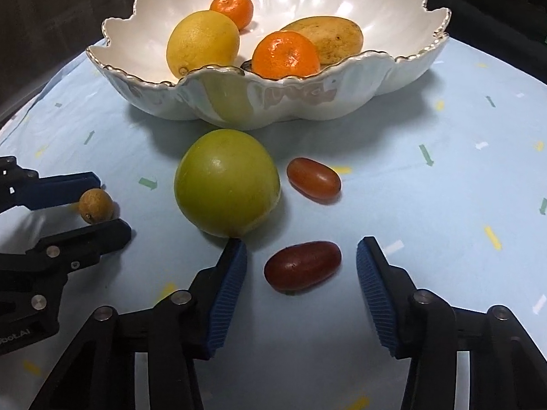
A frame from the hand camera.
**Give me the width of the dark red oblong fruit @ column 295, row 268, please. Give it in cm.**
2 cm

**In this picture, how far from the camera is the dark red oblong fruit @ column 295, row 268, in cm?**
11 cm

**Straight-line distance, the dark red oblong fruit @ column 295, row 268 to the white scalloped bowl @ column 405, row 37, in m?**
0.20 m

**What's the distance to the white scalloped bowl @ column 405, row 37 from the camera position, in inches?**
8 in

